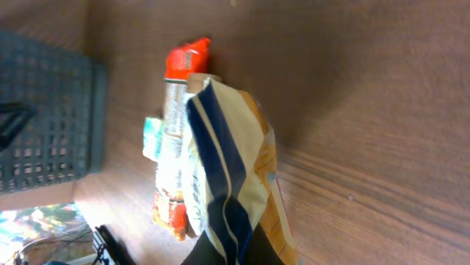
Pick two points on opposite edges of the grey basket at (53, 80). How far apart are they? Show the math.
Physical span ≈ 34.8 cm
Edges: (52, 47), (52, 183)
Apparent span = 183 - 47 = 136 px
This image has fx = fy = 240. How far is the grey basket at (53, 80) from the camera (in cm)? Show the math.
Depth = focal length * physical span / apparent span = 240 * 34.8 / 136 = 61.4 cm
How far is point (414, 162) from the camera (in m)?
0.188
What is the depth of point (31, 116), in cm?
40.8
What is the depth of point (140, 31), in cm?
54.6
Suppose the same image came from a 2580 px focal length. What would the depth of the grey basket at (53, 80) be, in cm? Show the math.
Depth = focal length * physical span / apparent span = 2580 * 34.8 / 136 = 660.2 cm
